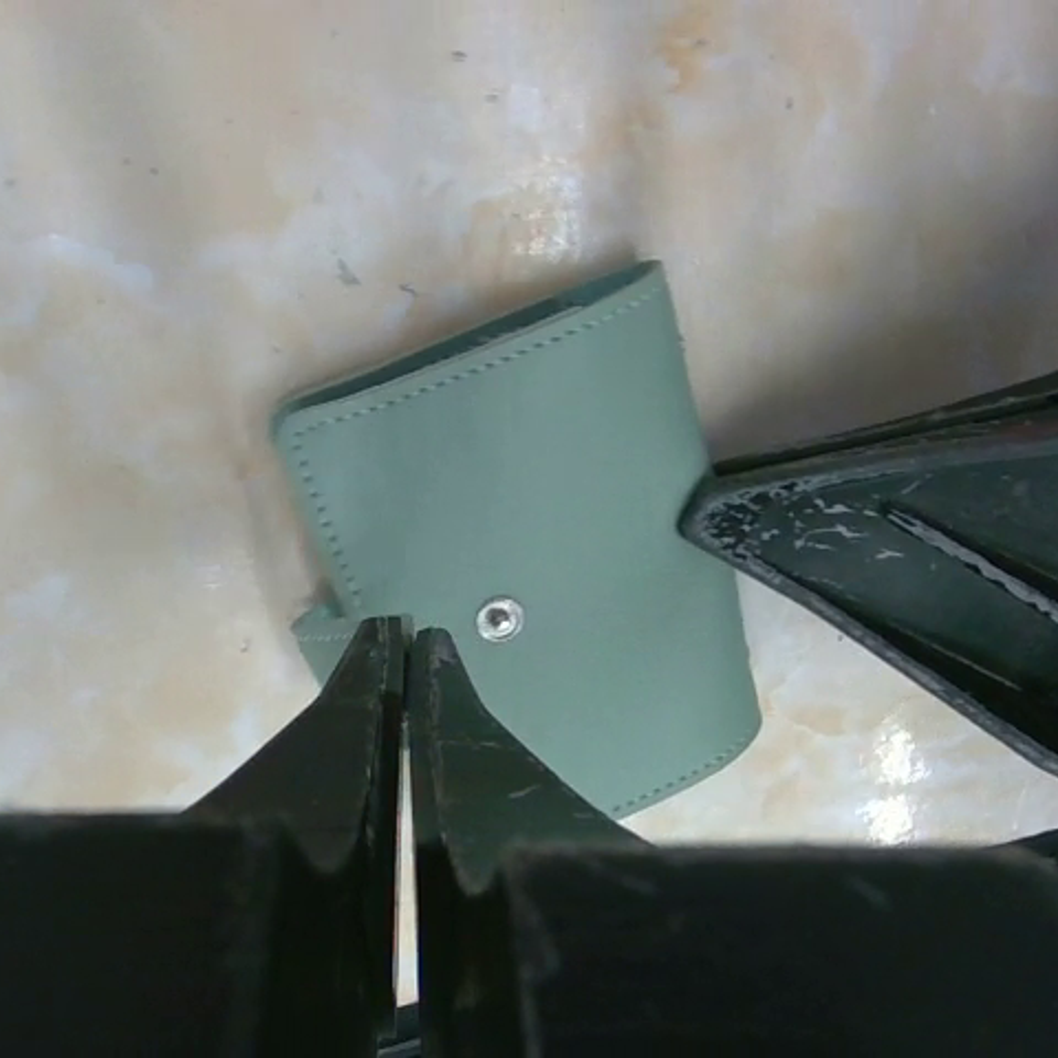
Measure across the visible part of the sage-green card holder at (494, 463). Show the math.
Actual size: about 7.5 cm
Opposite edges: (306, 613), (676, 529)
Apparent size = sqrt((676 - 306)^2 + (613 - 529)^2) = 379 px
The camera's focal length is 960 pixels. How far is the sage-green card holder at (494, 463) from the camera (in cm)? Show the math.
Depth = focal length * actual size / apparent size = 960 * 7.5 / 379 = 19.0 cm
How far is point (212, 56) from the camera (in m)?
0.15
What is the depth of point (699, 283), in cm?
18.3
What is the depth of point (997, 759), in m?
0.25
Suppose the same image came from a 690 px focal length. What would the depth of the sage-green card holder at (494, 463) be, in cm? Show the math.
Depth = focal length * actual size / apparent size = 690 * 7.5 / 379 = 13.7 cm
